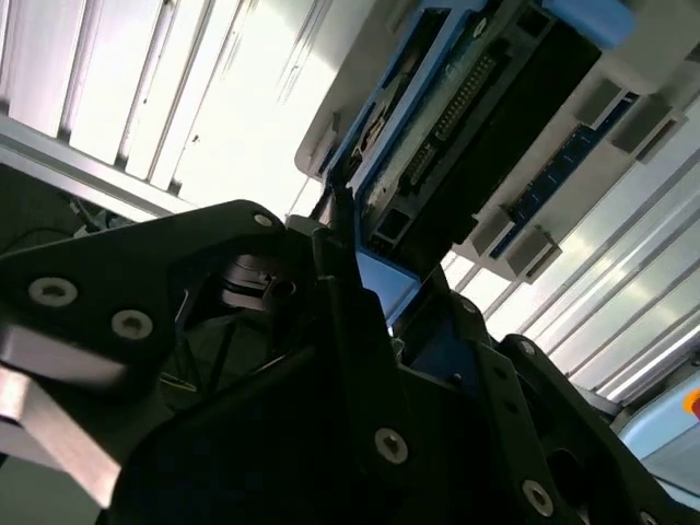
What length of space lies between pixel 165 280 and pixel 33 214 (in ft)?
4.76

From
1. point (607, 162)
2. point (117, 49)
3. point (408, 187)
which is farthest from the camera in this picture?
point (607, 162)

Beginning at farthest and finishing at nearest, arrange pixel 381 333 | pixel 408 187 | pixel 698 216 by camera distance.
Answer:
pixel 698 216 > pixel 408 187 > pixel 381 333

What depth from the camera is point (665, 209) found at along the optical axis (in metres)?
0.33

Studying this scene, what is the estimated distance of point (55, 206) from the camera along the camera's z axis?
1.22 m

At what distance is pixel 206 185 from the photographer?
319 mm

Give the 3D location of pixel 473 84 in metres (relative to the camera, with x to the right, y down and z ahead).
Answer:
(0.029, -0.041, 0.100)

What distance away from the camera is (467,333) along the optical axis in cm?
11.0

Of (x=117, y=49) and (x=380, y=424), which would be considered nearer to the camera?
(x=380, y=424)

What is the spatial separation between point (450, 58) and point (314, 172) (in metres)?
0.20

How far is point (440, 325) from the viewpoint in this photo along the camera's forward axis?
0.12m

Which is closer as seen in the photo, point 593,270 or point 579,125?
point 579,125

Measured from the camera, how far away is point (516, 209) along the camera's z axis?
31.1 cm

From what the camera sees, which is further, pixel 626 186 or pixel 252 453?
pixel 626 186

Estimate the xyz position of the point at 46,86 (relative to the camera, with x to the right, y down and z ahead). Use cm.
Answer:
(-19.7, -11.4, 28.1)

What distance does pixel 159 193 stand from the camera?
0.32 meters

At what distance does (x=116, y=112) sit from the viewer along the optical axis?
290mm

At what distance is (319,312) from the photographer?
88mm

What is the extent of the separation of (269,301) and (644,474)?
0.09m

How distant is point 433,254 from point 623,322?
1.170 feet

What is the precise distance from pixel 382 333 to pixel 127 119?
28.3 cm

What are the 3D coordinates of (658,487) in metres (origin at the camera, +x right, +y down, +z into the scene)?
(0.062, 0.045, 0.086)

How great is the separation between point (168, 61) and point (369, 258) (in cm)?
23.6
